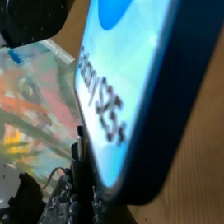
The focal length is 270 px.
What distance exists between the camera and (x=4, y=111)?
1160 millimetres

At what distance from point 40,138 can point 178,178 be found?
945mm

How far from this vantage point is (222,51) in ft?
1.704

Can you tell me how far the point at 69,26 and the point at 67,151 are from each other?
2.135ft

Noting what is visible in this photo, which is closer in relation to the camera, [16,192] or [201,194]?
[201,194]

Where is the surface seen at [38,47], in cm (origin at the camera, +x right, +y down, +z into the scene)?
(-26.0, -23.0, 91.6)

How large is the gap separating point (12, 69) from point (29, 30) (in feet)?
2.824

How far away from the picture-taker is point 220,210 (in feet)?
1.132

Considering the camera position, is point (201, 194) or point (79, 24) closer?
point (201, 194)

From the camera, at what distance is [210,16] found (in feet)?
0.120

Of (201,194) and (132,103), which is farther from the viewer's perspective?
(201,194)

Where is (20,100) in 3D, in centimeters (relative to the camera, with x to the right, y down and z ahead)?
(-39.3, -4.7, 110.3)

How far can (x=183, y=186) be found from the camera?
0.405m

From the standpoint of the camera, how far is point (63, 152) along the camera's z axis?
1305 mm

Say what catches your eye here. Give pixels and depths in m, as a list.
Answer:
- phone (161,58): 0.038 m

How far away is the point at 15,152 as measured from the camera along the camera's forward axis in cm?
136.2

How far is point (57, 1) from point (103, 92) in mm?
156

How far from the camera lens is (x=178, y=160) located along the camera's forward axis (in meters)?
0.442
